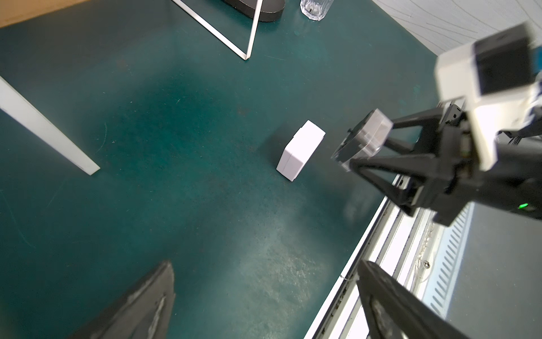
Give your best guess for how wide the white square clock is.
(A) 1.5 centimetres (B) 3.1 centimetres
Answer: (B) 3.1 centimetres
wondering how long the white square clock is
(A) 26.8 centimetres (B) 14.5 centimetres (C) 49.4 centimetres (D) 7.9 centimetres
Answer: (D) 7.9 centimetres
